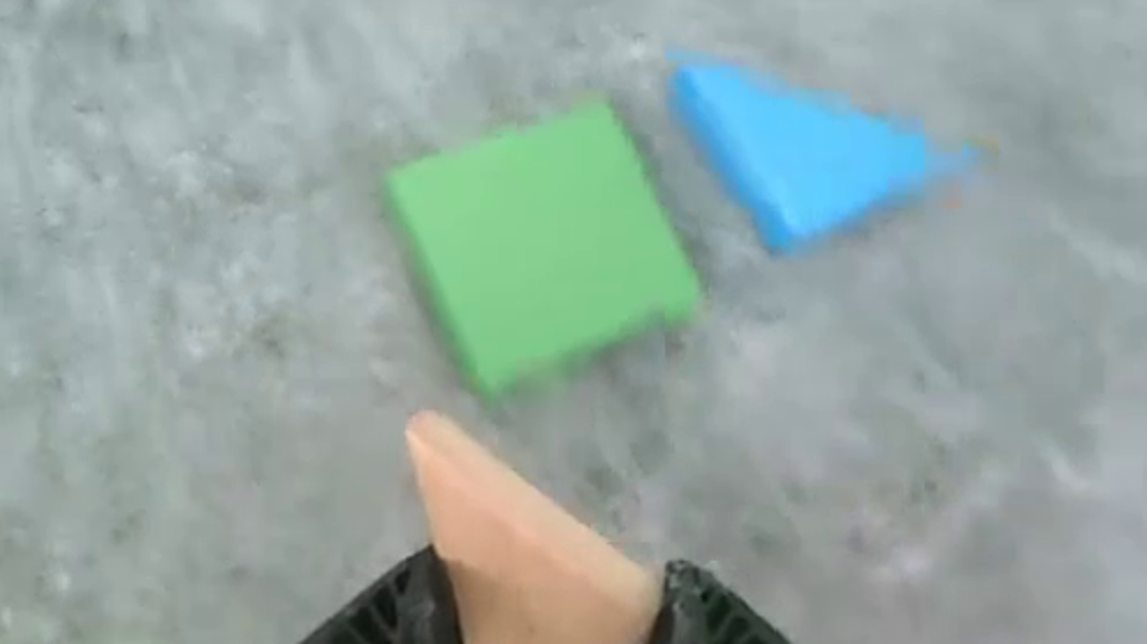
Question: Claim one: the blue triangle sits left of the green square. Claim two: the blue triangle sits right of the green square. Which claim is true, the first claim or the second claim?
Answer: the second claim

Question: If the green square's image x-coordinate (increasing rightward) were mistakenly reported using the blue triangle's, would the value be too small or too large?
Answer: too large

